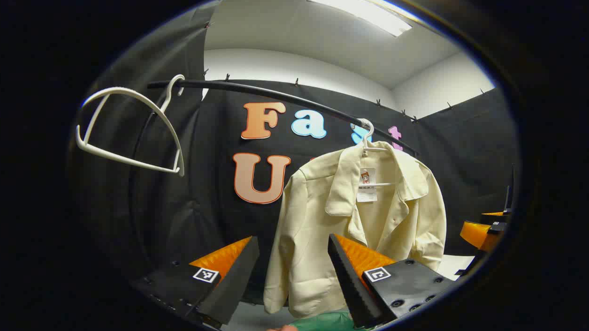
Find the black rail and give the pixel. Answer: <275, 95>
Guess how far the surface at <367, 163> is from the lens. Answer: roughly 341 millimeters
